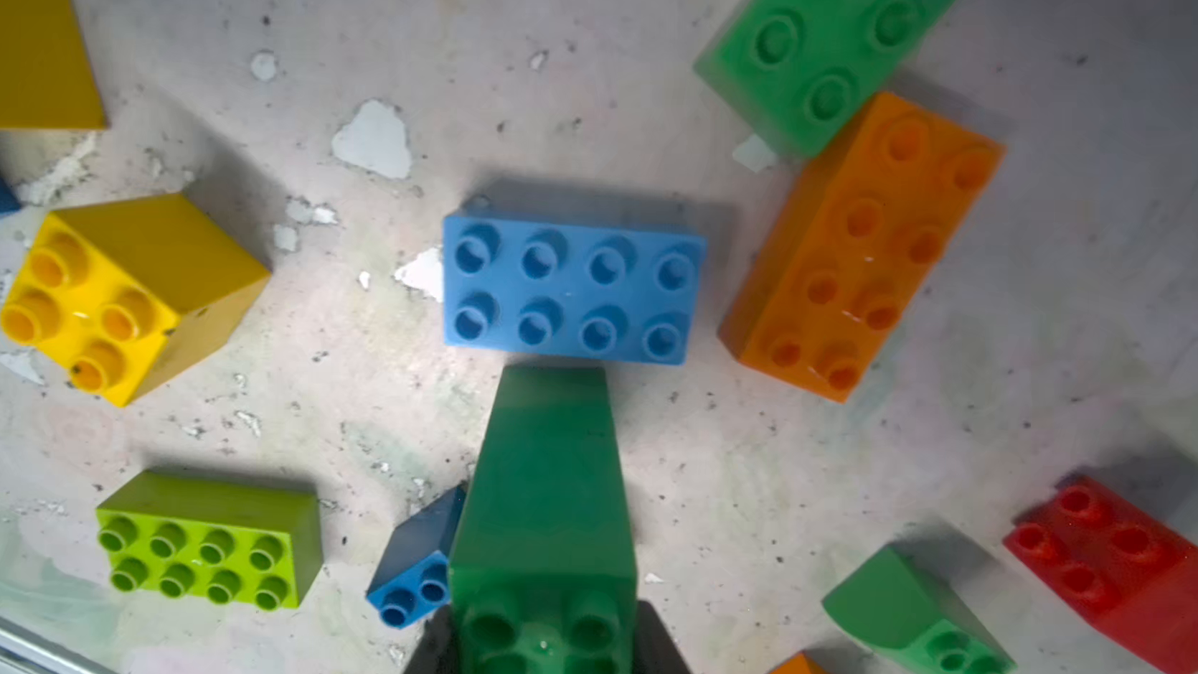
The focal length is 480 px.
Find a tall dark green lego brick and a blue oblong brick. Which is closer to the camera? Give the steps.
Tall dark green lego brick: pixel (543, 498), depth ≈ 9.5 cm
Blue oblong brick: pixel (572, 296), depth ≈ 12.2 cm
Compare the depths: 9.5 < 12.2
Answer: tall dark green lego brick
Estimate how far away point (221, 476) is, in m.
0.173
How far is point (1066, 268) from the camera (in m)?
0.133
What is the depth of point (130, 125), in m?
0.132
